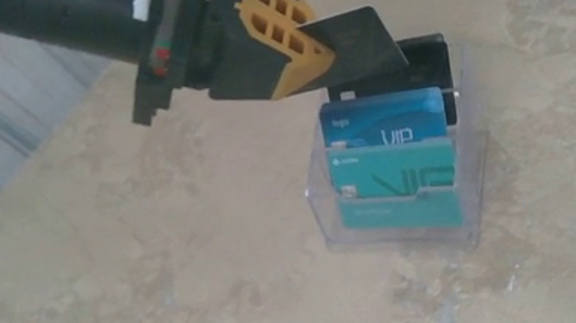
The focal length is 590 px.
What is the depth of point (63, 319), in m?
0.501
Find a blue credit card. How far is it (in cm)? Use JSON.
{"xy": [395, 118], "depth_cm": 38.3}
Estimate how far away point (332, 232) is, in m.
0.413
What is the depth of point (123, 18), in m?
0.282
